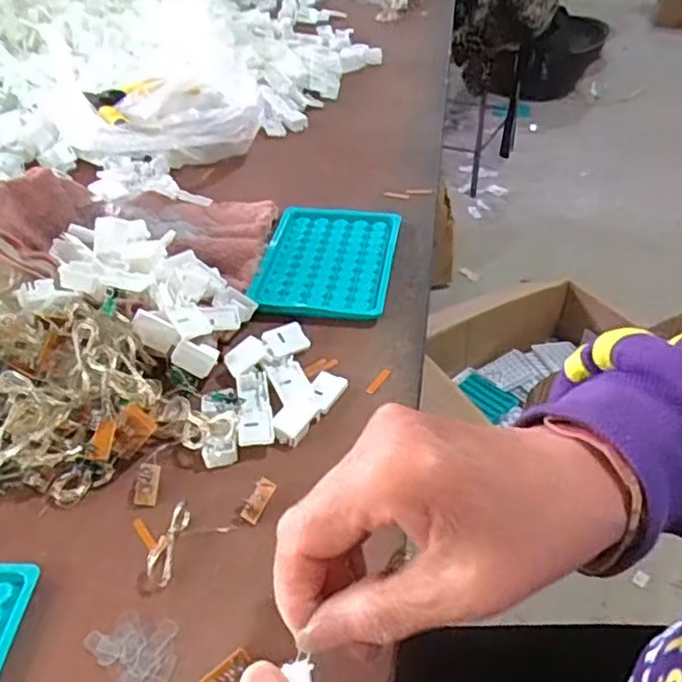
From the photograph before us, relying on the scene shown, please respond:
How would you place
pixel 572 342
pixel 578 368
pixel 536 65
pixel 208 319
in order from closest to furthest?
pixel 578 368
pixel 208 319
pixel 572 342
pixel 536 65

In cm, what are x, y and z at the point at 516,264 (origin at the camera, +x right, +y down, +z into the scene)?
(45.8, -20.0, 172.2)

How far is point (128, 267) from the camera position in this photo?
1.391 ft

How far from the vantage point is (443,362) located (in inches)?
53.36

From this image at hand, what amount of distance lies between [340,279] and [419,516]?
0.968 feet

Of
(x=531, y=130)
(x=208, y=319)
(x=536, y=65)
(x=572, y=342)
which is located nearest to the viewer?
(x=208, y=319)

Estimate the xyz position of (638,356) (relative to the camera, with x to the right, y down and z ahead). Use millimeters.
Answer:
(119, 6, 264)

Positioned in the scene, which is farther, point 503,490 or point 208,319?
point 208,319

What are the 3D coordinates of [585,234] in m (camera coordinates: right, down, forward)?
(0.660, -0.287, 1.778)

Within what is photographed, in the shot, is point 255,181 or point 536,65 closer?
point 255,181

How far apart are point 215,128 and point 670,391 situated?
448 millimetres

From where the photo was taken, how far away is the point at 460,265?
1.678m

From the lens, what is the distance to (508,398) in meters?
1.296

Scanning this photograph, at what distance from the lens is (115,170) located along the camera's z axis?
2.069 feet

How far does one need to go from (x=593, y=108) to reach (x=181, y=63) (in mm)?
2004

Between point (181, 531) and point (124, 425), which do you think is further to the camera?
point (124, 425)

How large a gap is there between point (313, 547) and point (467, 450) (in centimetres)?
5.7

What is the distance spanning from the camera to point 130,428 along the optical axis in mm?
363

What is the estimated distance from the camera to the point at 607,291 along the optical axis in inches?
69.16

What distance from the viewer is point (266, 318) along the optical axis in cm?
45.2

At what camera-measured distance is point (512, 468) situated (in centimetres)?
21.3

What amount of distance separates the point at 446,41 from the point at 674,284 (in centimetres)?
119.9

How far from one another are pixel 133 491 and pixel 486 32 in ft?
5.294
